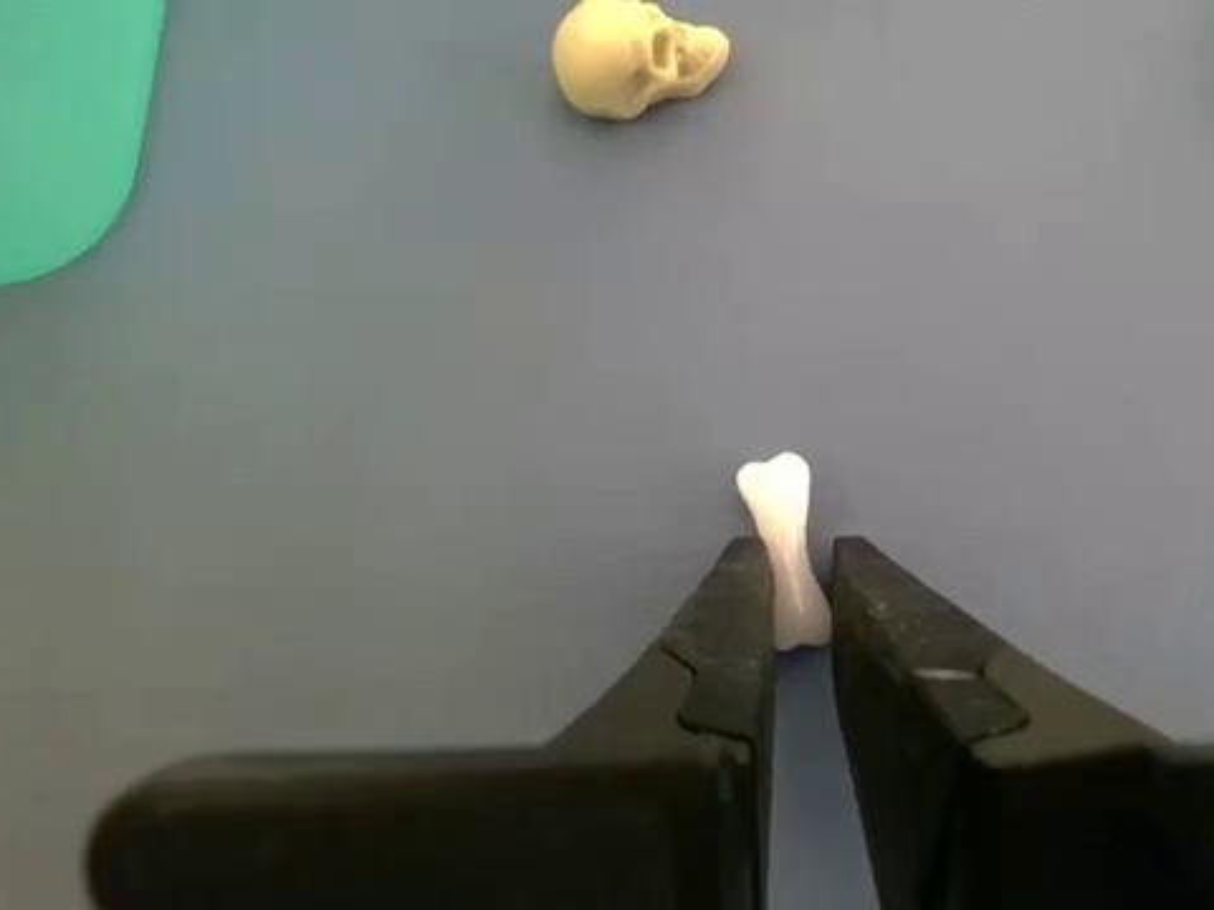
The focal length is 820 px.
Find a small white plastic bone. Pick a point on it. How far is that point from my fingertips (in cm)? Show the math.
Where the fingertips would meet: pixel (792, 592), depth ≈ 10.9 cm
Small white plastic bone: pixel (772, 481), depth ≈ 11.1 cm
Ahead = object depth - fingertip depth = 11.1 - 10.9 = 0.2 cm
Right of the fingertips ≈ -0.2 cm
Down from the fingertips ≈ -1.5 cm
Distance = sqrt(ahead^2 + right^2 + down^2) = sqrt(0.2^2 + (-0.2)^2 + (-1.5)^2) = 1.5 cm
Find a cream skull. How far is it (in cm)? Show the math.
Position in the image: (636, 59)
Edge pixels: (552, 59), (727, 59)
Size in pixels = 727 - 552 = 175 px
Actual size ≈ 2.5 cm
Distance from the camera = focal length * actual size / size in pixels = 820 * 2.5 / 175 = 11.7 cm
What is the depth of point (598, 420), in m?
0.115
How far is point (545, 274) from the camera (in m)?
0.118
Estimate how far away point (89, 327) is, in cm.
11.6
